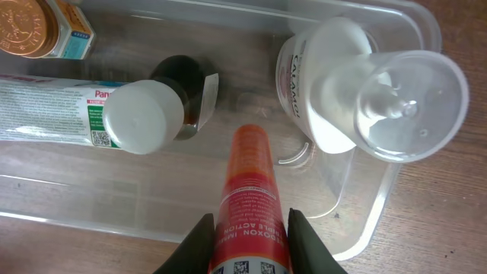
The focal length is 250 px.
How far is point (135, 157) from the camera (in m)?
0.234
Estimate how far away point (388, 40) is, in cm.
11.0
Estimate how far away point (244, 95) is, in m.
0.213
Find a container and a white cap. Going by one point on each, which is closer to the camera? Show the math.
Container: pixel (109, 190), depth ≈ 24.7 cm
White cap: pixel (142, 109), depth ≈ 9.9 cm
Compare the depths: 9.9 < 24.7
Closer: white cap
